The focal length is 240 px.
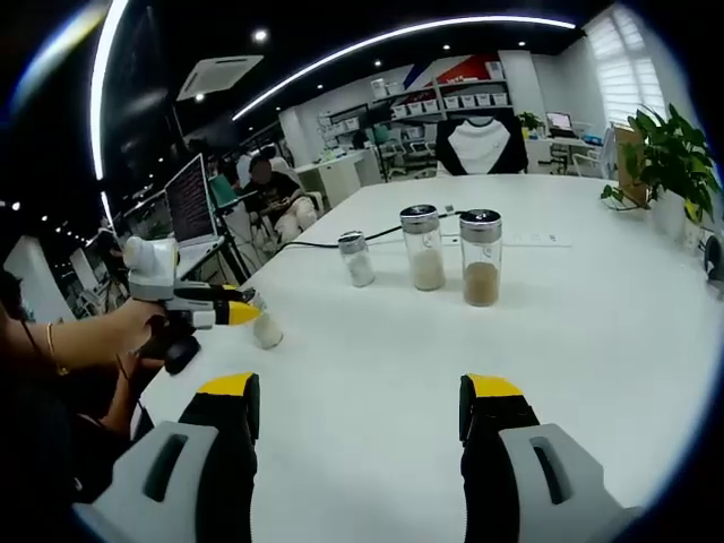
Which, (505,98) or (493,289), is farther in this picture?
(505,98)

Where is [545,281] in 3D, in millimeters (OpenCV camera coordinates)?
(295, 16, 291)

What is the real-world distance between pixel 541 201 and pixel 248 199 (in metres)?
2.13

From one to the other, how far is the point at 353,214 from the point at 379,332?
552 mm

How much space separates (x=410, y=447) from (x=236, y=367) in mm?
289

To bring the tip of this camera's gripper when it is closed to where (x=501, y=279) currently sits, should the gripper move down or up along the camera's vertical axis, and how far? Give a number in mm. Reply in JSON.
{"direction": "up", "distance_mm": 42}

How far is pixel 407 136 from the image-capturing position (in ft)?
14.05

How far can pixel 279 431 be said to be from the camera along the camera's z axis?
221mm

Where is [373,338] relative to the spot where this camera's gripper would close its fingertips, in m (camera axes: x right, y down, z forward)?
(0.009, 0.037, 0.187)

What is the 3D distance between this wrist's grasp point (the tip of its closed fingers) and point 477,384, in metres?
0.06

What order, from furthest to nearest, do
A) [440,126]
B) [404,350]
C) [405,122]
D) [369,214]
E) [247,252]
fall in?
[405,122] → [247,252] → [440,126] → [369,214] → [404,350]

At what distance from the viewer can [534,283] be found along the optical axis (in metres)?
0.30

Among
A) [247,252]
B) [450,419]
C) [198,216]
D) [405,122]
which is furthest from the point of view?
[405,122]

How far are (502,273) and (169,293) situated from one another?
0.48 m

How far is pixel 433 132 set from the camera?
3.55 metres

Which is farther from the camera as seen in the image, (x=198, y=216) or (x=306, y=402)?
(x=198, y=216)

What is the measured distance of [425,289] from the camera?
364 mm

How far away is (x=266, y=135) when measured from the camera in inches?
186.21

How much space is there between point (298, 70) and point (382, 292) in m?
4.66

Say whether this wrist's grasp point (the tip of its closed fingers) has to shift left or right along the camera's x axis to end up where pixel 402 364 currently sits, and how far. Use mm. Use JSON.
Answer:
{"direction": "right", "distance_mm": 40}

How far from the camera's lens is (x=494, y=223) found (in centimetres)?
24.0

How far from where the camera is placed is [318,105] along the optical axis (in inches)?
179.31

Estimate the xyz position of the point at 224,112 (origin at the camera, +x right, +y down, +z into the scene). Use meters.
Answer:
(-1.088, -1.285, 1.379)

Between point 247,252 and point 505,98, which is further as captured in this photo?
point 505,98

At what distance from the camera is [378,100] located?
3.96 meters

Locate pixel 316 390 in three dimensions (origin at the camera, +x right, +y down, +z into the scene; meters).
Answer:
(-0.053, 0.147, 0.264)

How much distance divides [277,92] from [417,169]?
3.27m
